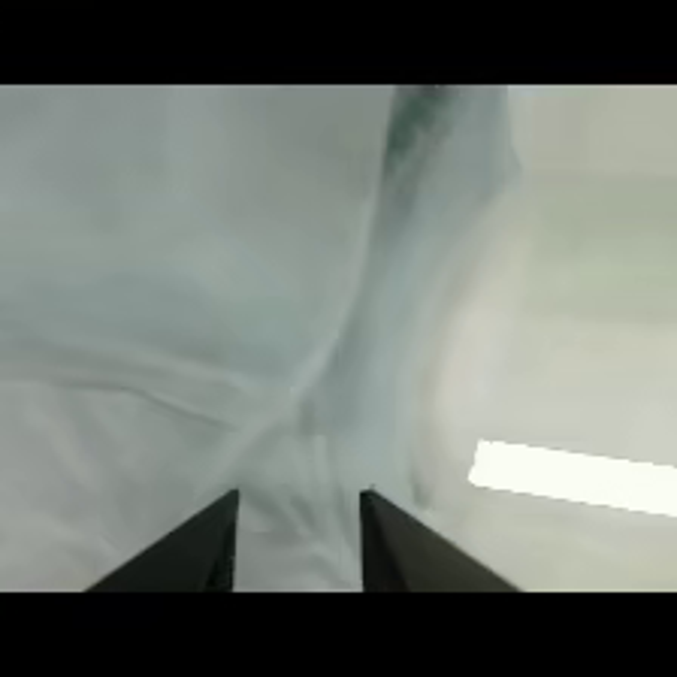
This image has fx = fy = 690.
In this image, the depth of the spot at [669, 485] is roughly 231 mm.
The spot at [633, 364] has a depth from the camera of 206 mm.
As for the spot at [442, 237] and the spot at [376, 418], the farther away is the spot at [376, 418].
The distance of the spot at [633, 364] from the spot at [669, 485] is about 53 mm.
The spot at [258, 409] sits 234 mm from the camera.
